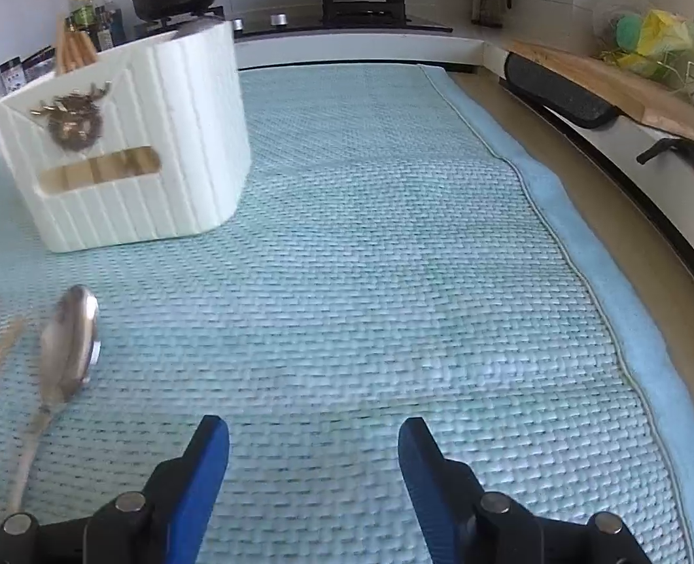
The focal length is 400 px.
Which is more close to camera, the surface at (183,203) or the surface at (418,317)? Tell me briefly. Looks like the surface at (418,317).
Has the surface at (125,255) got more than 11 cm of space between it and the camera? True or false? True
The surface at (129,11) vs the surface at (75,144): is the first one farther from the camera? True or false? True
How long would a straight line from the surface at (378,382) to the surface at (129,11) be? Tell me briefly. I get 133.0 cm.
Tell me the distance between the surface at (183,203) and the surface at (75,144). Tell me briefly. About 7.9 cm.
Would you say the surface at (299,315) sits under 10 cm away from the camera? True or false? False
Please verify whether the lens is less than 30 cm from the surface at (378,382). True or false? True
